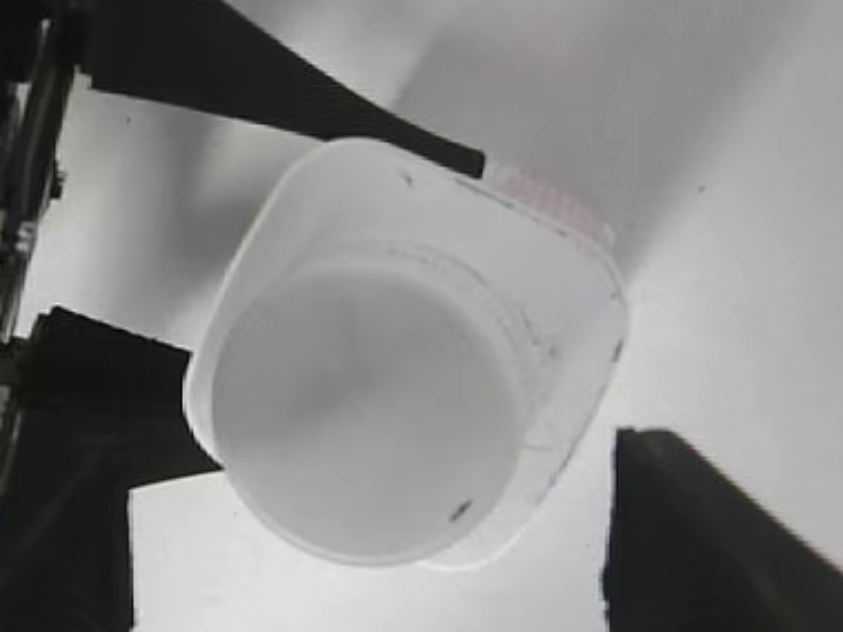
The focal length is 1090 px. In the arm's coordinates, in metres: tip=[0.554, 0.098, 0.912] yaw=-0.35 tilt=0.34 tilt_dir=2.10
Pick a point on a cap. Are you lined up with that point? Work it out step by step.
Cap: at (356, 403)
Where the gripper would land: (394, 477)
Error right in the image ≈ -0.005 m
Error up in the image ≈ 0.009 m
Image right, in the arm's axes = (cos(yaw), sin(yaw)) = (cos(-0.35), sin(-0.35)) = (0.939, -0.343)
Image up, in the arm's axes = (-sin(yaw), cos(yaw)) = (0.343, 0.939)
Move = error right × image right + error up × image up = -0.005 × (0.939, -0.343) + 0.009 × (0.343, 0.939) = (-0.002, 0.010) m
Target = tip + move = (0.554, 0.098) + (-0.002, 0.010) = (0.552, 0.108) m
Length of the move = √((-0.002)² + 0.010²) = 0.010 m
Lined up (within 0.02 m)? 0.010 < 0.02, so yes
